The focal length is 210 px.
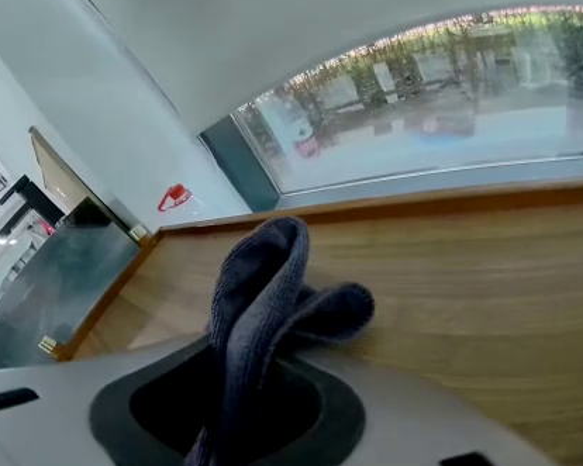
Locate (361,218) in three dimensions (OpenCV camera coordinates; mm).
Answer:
(56, -11, 173)

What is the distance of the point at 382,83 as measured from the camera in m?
0.562

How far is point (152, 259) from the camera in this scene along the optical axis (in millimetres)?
274

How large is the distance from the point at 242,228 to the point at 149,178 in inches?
10.38

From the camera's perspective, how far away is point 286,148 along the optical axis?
718 mm

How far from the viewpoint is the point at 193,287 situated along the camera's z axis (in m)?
0.198

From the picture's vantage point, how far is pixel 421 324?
0.351ft

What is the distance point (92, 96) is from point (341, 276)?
0.481 metres

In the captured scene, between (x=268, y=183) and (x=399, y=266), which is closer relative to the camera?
(x=399, y=266)

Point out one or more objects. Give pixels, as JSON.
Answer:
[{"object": "cloth", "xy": [261, 285]}]

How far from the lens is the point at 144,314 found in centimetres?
19.3

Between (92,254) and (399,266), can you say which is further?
(92,254)

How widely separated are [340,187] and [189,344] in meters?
0.565

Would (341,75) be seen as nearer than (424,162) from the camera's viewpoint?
No

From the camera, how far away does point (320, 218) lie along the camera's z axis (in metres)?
0.188

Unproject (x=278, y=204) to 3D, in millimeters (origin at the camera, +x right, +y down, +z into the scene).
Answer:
(-40, -87, 648)

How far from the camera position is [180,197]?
34.6cm

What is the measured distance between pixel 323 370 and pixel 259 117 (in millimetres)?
674
